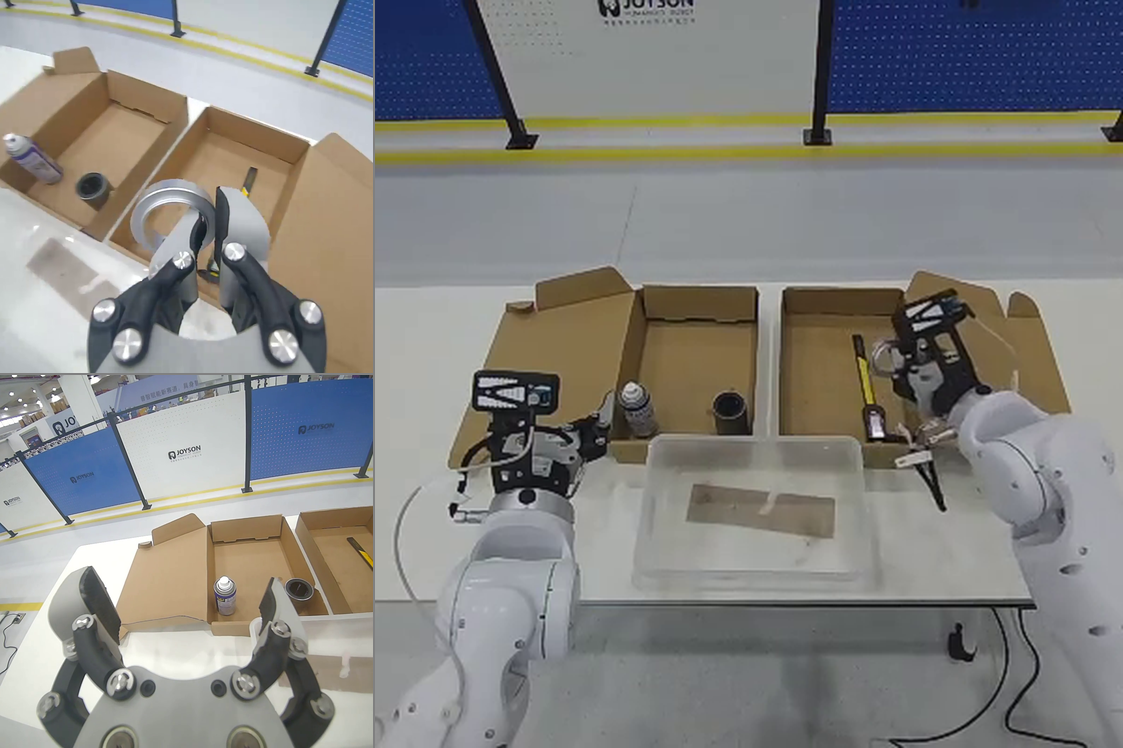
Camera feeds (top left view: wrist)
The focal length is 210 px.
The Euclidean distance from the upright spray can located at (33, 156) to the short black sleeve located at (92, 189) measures 11.8 centimeters.
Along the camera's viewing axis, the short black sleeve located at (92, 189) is 33.5 centimeters out.
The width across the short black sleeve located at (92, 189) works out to 5.6 centimeters.
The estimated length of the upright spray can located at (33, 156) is 11.3 centimeters.
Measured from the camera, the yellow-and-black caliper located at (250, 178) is 40.4 centimeters away.
